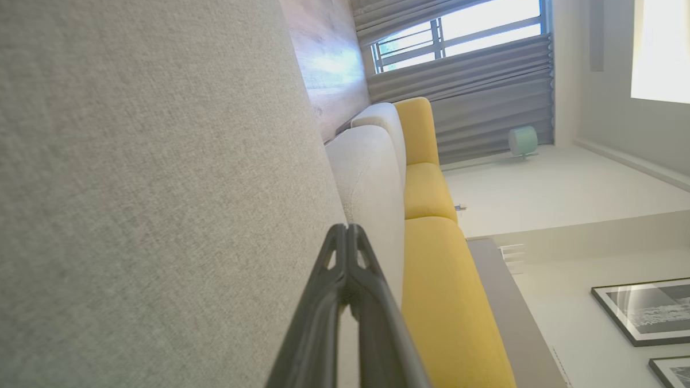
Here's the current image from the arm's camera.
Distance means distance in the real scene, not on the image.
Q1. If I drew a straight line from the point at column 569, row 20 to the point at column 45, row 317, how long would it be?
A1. approx. 4091 mm

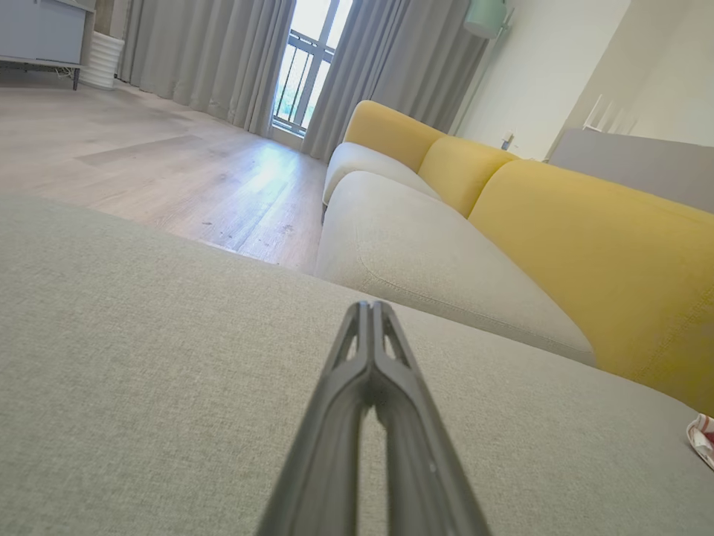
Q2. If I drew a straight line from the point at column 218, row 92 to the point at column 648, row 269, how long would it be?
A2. approx. 3575 mm

